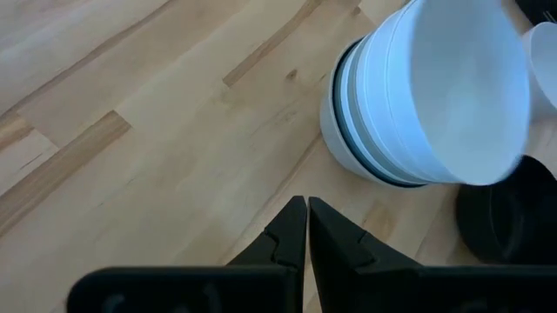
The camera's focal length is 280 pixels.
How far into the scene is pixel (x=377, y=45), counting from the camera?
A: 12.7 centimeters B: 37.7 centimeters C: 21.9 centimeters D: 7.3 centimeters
C
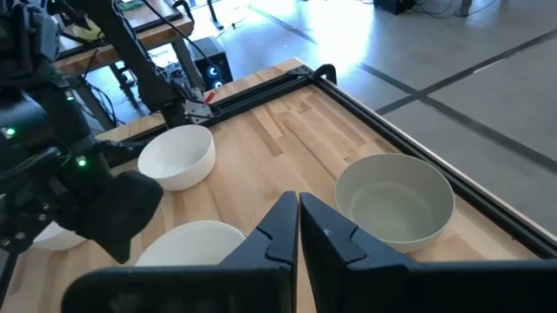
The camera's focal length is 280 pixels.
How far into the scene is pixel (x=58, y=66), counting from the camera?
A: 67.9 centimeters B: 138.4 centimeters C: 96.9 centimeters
B
